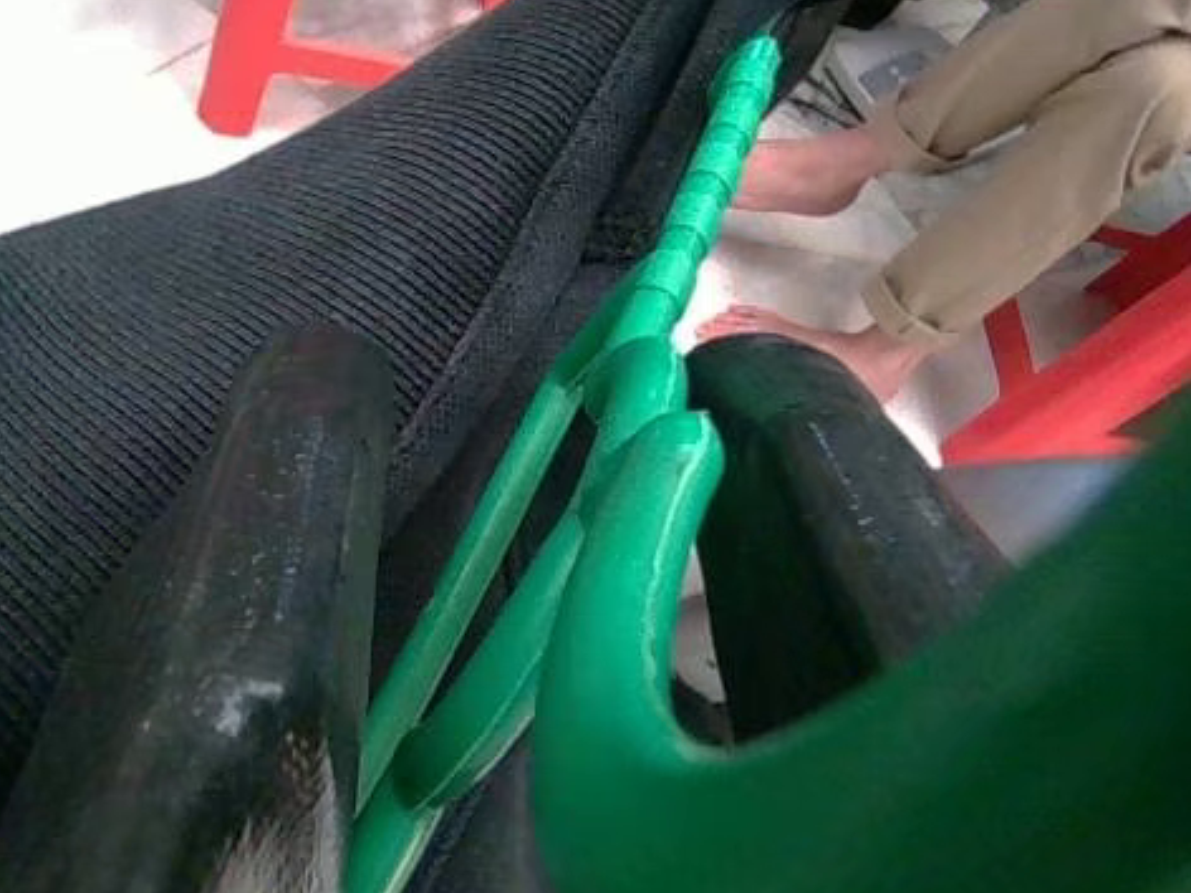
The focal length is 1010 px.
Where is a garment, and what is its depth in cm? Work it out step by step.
Pixel: (1129, 74)
Edge pixels: (1012, 16), (1132, 191)
Size in the image = √((1132 − 1012)² + (191 − 16)²) = 212 px
Actual size ≈ 17.6 cm
Depth = focal length × actual size ÷ size in the image = 1010 × 17.6 ÷ 212 = 83.8 cm
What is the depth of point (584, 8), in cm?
13.9
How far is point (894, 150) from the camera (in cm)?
94.1
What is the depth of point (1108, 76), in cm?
80.8
